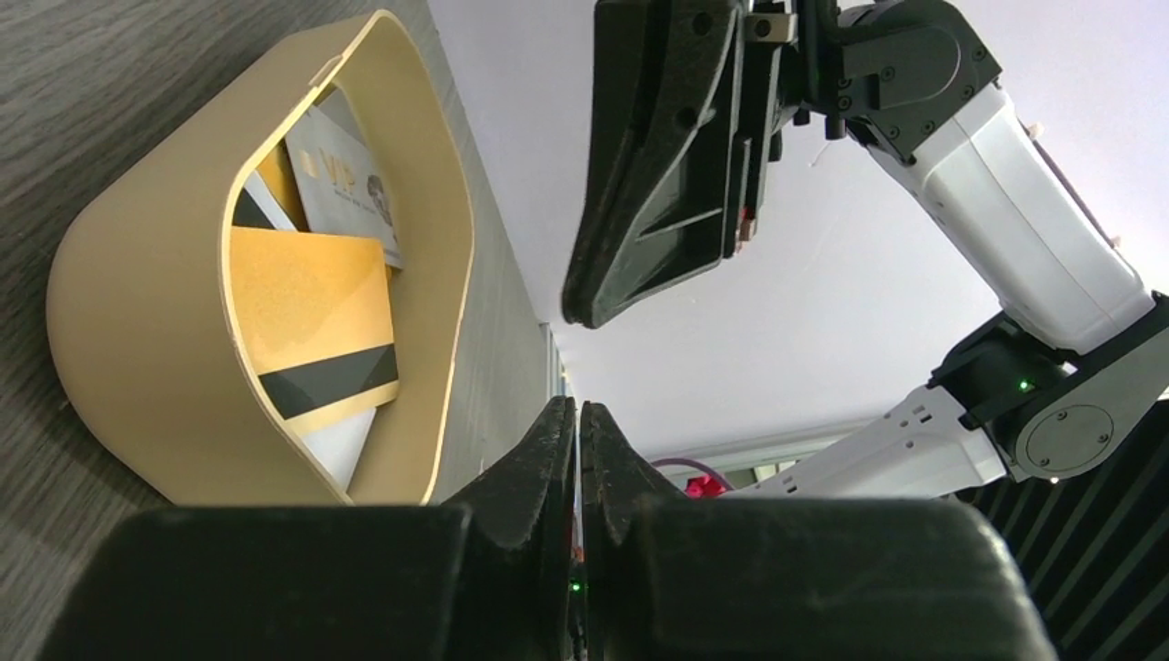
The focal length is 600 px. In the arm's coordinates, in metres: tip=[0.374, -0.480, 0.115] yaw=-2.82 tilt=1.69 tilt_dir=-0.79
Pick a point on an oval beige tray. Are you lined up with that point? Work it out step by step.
Oval beige tray: at (168, 398)
Going straight down, the gripper lands at: (316, 467)
Offset right in the picture ≈ -0.041 m
Offset up in the picture ≈ -0.037 m (as if seen from straight overhead; perspective puts the point's pixel above the landing spot)
Picture right, in the arm's axes = (cos(yaw), sin(yaw)) = (cos(-2.82), sin(-2.82)) = (-0.949, -0.316)
Picture up, in the arm's axes = (-sin(yaw), cos(yaw)) = (0.316, -0.949)
Move = offset right × picture right + offset up × picture up = -0.041 × (-0.949, -0.316) + (-0.037) × (0.316, -0.949) = (0.027, 0.048) m
Target = tip + move = (0.374, -0.480) + (0.027, 0.048) = (0.401, -0.432) m
Distance to move = √(0.027² + 0.048²) = 0.055 m
Lined up (within 0.02 m)? 0.055 ≥ 0.02, so no
